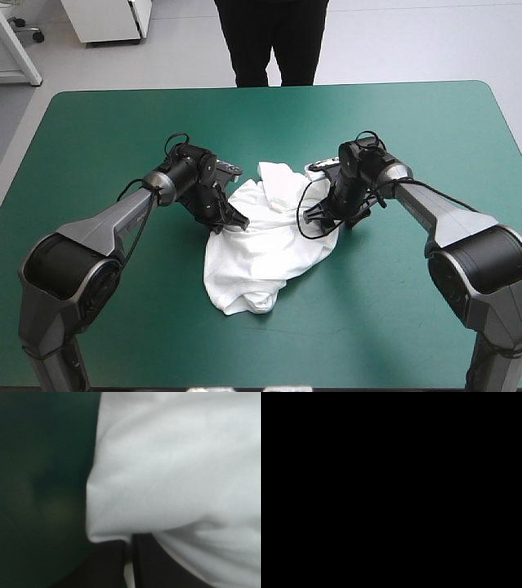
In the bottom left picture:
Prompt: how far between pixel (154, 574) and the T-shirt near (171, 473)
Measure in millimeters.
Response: approx 48 millimeters

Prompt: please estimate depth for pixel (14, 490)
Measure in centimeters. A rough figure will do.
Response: Looks like 10 centimeters.

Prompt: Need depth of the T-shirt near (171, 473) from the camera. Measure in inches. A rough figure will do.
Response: Estimated at 4 inches.

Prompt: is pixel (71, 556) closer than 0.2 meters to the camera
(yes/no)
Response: Yes.

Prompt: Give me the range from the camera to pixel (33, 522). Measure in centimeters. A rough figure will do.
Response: Depth: 10 centimeters.

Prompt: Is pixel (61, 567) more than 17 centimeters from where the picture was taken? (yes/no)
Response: No.

